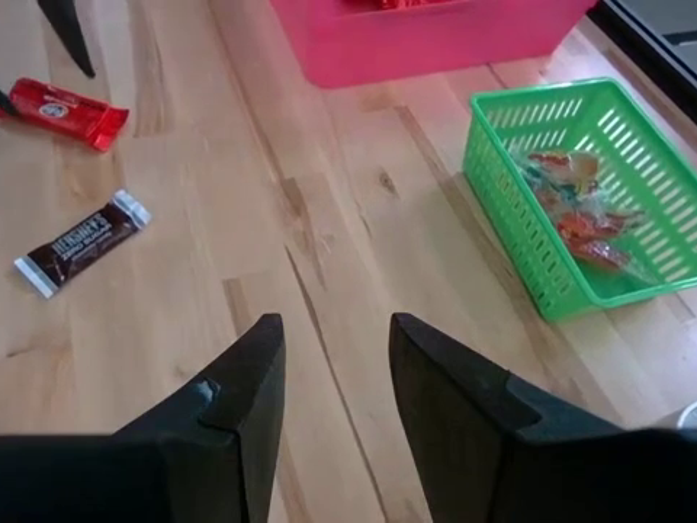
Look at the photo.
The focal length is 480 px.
To bring the brown bar and the gripper together by moving only the brown bar, which way should it go in the camera view: left or right?
Answer:
right
A hand reaching in from which edge of the photo is less likely to knock the brown bar, right or left?
Answer:
right
